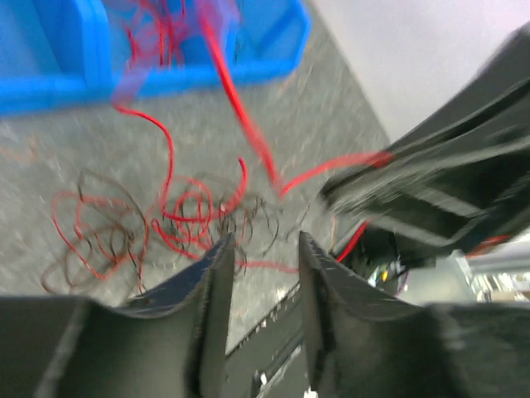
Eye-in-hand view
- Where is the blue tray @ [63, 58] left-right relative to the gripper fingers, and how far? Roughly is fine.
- left 21 centimeters
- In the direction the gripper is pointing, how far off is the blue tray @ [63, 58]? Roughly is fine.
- 25 centimeters
